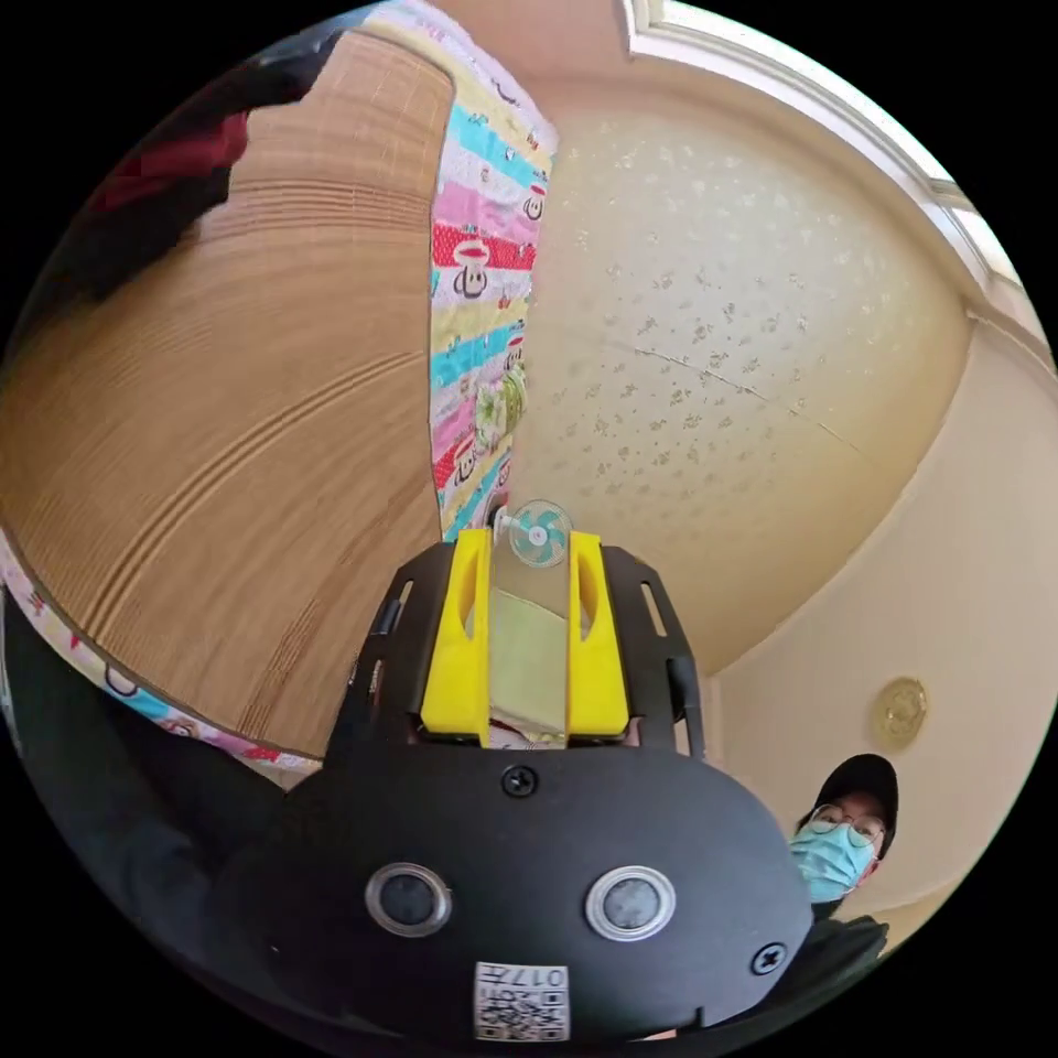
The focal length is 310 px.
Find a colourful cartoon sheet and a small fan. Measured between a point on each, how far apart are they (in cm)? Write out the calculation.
Colourful cartoon sheet: pixel (472, 351), depth ≈ 86.9 cm
Small fan: pixel (538, 535), depth ≈ 166.4 cm
Offset in the image plane ≈ 61.8 cm
Depth offset = 166.4 − 86.9 = 79.5 cm
Total distance = √(offset in the image plane² + depth offset²) = √(61.8² + 79.5²) = 100.7 cm
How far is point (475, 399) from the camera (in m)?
1.034
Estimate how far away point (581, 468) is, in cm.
166.8
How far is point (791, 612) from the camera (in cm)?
201.2
